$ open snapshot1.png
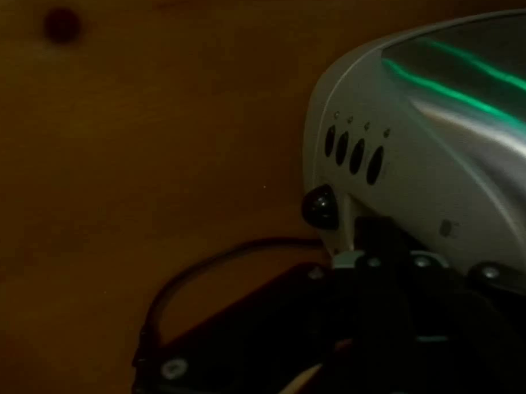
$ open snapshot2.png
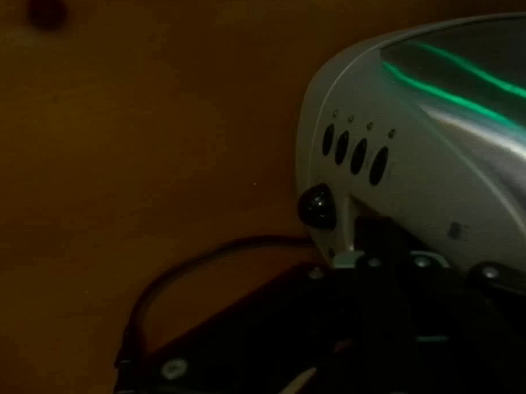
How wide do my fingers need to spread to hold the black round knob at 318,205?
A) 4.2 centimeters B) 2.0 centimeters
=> B
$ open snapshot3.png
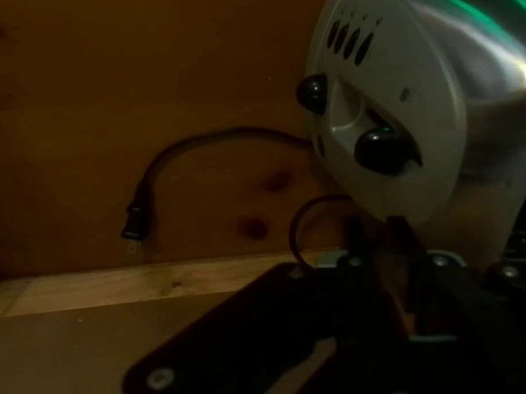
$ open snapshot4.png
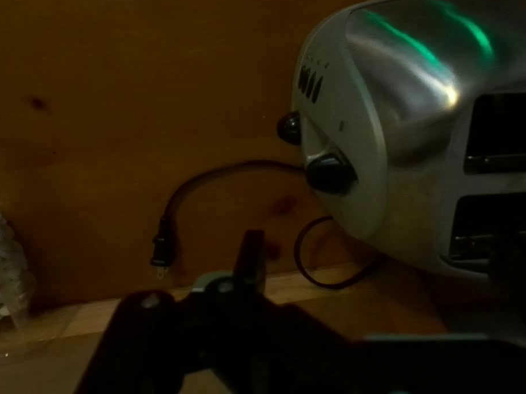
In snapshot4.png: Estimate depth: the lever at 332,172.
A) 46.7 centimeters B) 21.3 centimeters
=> B
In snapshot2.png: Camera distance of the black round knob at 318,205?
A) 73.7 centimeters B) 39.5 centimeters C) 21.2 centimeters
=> C
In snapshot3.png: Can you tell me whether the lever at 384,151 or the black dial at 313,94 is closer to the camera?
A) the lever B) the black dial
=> A
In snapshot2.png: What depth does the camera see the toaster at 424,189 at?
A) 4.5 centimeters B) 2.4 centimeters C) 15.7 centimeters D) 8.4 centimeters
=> C
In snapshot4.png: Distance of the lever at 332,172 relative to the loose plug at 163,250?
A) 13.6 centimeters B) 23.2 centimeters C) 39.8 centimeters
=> B
